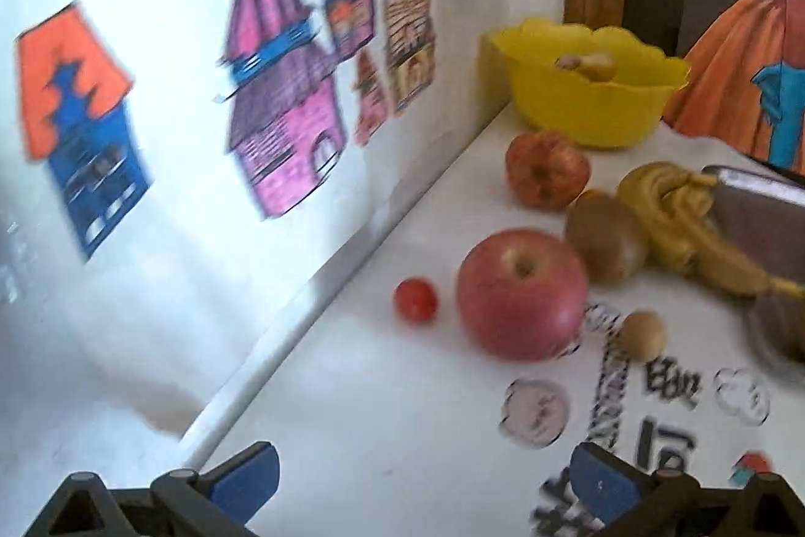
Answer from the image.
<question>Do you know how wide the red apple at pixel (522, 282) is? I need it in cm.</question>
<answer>about 6.4 cm</answer>
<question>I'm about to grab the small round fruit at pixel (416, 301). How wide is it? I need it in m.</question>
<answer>about 0.024 m</answer>
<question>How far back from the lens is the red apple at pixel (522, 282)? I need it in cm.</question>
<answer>about 20.8 cm</answer>
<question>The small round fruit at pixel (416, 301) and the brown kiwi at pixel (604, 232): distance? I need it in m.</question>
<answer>about 0.122 m</answer>
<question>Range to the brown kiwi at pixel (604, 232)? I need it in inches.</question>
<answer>about 10.1 in</answer>
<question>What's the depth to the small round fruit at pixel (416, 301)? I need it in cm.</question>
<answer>about 24.9 cm</answer>
